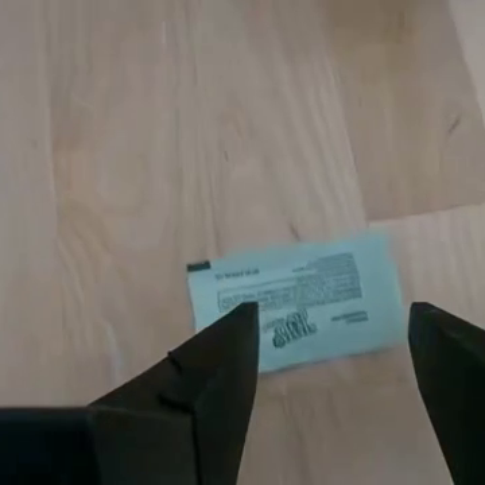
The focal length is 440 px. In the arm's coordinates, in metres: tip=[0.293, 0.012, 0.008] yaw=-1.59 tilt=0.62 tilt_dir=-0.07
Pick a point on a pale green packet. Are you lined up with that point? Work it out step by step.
Pale green packet: at (322, 284)
Where the gripper would land if lowered straight down: (324, 324)
Error right in the image ≈ 0.000 m
Error up in the image ≈ 0.012 m
Image right, in the arm's axes = (cos(yaw), sin(yaw)) = (cos(-1.59), sin(-1.59)) = (-0.019, -1.000)
Image up, in the arm's axes = (-sin(yaw), cos(yaw)) = (1.000, -0.019)
Move = error right × image right + error up × image up = 0.000 × (-0.019, -1.000) + 0.012 × (1.000, -0.019) = (0.012, 0.000) m
New position = tip + move = (0.293, 0.012) + (0.012, 0.000) = (0.305, 0.012) m
Distance to move = √(0.012² + 0.000²) = 0.012 m
Lined up (within 0.02 m)? 0.012 < 0.02, so yes
